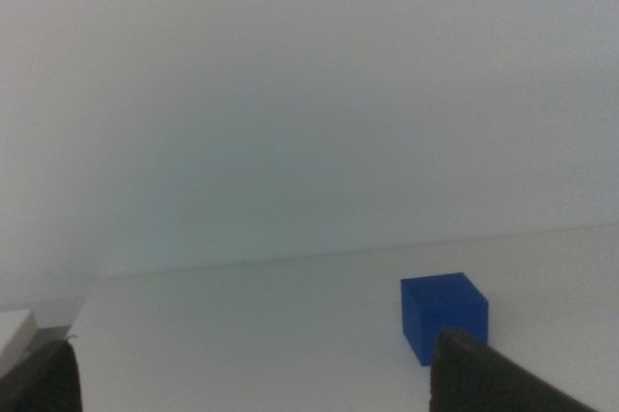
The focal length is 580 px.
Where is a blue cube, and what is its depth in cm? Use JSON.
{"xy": [445, 304], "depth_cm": 43.3}
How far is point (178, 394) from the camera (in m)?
0.458
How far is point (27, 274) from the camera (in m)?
0.685
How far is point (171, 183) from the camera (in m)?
0.638
